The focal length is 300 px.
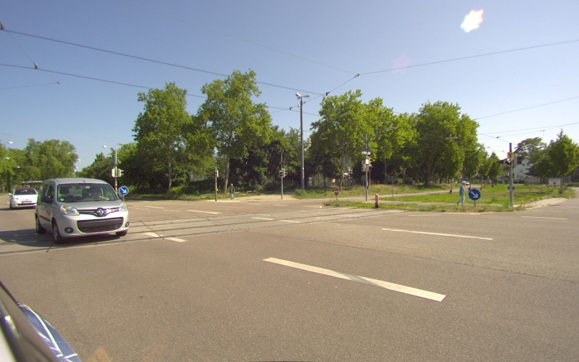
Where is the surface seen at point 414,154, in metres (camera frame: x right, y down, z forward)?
(23.21, -4.51, 54.10)

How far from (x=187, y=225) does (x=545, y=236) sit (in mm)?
10816

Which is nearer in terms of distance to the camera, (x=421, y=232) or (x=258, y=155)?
(x=421, y=232)

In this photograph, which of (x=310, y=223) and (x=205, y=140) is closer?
(x=310, y=223)

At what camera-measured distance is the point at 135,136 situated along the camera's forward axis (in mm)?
36739

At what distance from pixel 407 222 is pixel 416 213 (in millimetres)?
3895

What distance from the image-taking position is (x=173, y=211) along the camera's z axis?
55.2 ft

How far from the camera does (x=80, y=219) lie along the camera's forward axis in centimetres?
864

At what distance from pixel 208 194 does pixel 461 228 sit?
98.8 feet

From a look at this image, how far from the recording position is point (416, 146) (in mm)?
53526

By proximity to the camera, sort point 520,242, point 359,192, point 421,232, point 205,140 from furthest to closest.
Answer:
point 359,192
point 205,140
point 421,232
point 520,242

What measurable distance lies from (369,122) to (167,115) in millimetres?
26211

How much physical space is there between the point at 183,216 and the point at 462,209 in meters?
13.9

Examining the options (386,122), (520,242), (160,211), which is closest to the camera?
(520,242)

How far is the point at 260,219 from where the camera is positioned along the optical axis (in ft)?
42.4

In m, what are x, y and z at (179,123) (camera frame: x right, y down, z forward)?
(-13.34, -6.98, 38.20)

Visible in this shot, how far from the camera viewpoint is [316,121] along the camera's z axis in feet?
146

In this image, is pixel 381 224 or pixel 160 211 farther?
pixel 160 211

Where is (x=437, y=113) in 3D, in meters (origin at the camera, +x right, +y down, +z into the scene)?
(28.86, -12.24, 56.98)

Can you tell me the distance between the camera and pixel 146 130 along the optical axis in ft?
120

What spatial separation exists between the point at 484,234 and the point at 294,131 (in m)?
44.2

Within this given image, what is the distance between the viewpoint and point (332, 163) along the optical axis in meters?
50.4

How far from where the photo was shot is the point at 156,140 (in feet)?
117
